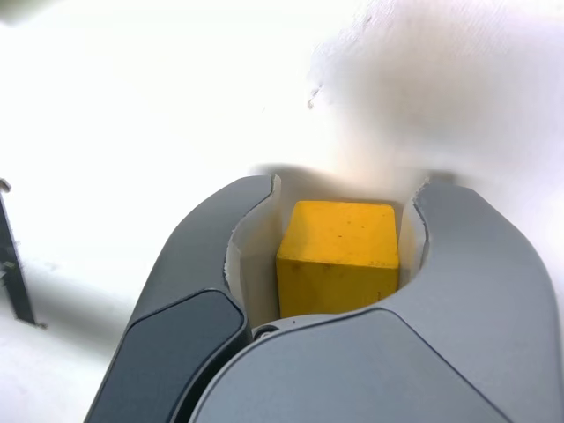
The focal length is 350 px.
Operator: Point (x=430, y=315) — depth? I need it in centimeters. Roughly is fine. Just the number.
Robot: 6
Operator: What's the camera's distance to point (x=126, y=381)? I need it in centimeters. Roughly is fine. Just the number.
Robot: 6
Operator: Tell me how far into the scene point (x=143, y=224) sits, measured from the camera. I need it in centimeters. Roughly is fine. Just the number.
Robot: 19
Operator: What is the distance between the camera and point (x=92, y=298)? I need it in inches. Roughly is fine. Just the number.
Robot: 9
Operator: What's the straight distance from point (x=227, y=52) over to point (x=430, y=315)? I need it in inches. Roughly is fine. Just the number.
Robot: 5
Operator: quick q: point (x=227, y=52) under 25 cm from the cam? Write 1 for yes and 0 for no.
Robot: 1
